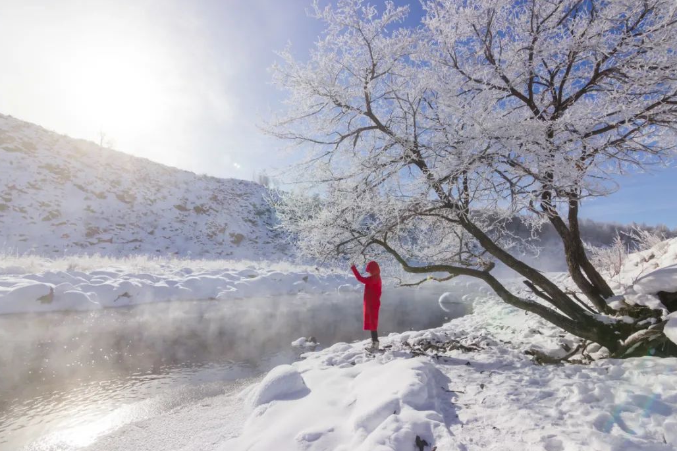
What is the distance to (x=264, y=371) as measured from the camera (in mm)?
6363

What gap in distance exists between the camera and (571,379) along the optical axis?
3.52 meters

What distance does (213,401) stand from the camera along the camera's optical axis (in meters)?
4.89

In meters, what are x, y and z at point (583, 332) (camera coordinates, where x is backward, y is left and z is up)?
(-4.60, -3.46, -1.51)

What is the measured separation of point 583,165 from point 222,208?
40848 mm

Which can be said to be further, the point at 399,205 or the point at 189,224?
the point at 189,224

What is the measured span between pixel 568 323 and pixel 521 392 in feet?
6.37

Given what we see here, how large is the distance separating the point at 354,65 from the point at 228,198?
41.5 metres

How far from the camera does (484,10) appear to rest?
465 centimetres

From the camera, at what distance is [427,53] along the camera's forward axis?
491 centimetres

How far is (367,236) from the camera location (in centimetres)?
555

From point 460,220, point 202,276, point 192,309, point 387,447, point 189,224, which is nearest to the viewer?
point 387,447

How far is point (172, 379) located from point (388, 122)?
5961 millimetres

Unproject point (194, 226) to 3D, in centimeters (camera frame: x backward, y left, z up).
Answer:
(-3478, 1545, -13)

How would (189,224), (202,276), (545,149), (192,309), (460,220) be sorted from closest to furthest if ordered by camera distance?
(545,149) → (460,220) → (192,309) → (202,276) → (189,224)

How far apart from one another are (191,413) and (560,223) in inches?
250

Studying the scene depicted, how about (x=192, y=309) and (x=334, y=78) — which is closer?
(x=334, y=78)

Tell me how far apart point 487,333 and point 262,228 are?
35.8 meters

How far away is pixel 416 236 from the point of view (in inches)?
285

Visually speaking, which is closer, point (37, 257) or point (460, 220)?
point (460, 220)

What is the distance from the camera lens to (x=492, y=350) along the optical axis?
5564 millimetres

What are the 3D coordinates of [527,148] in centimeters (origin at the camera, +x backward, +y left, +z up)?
(-358, -207, 85)

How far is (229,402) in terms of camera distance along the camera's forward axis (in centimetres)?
481
